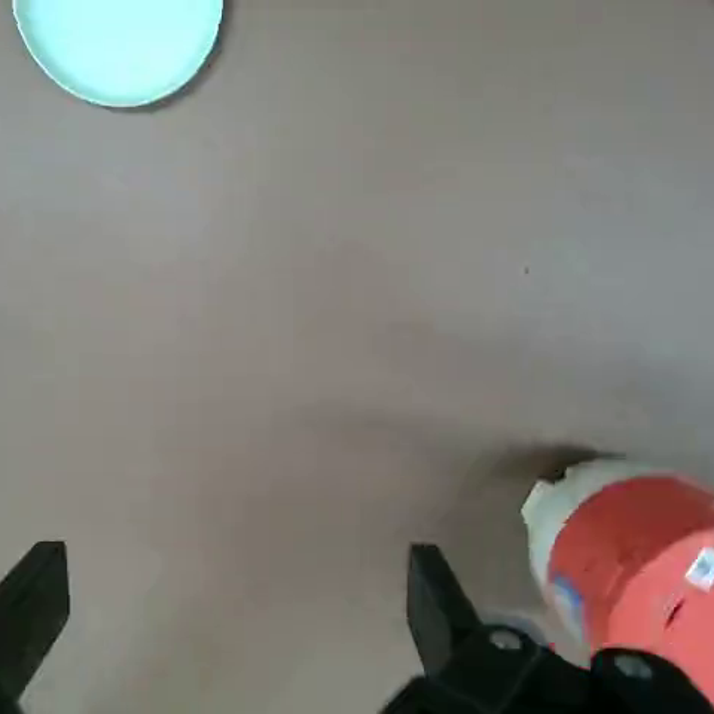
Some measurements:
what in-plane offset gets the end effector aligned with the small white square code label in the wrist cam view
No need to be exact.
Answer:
The move is 13 inches to the right and 5 inches down.
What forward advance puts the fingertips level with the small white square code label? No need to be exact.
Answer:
Roughly 10 inches.
